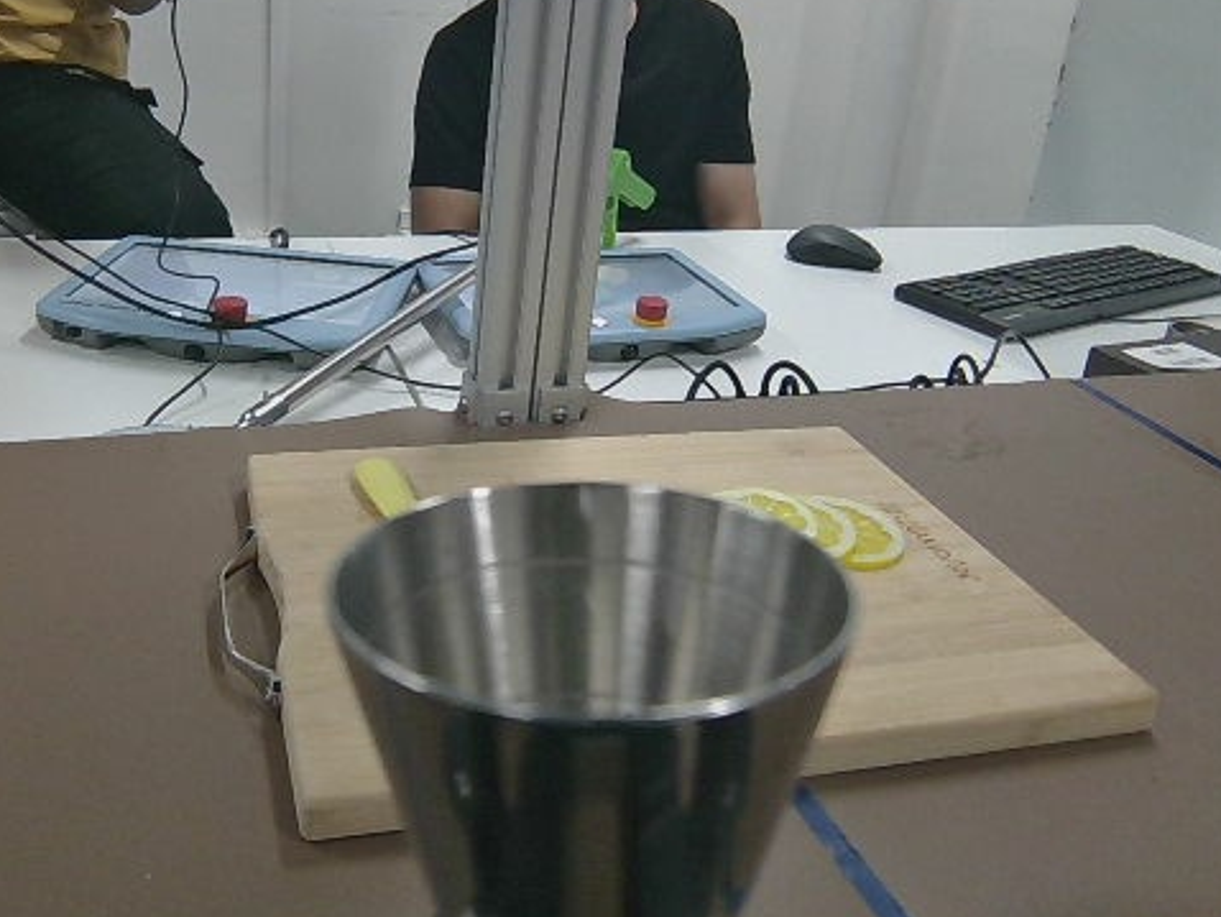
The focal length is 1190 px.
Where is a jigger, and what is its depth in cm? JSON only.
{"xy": [593, 667], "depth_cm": 13.4}
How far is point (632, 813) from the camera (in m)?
0.093
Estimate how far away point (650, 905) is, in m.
0.099
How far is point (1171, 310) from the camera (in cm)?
131.6
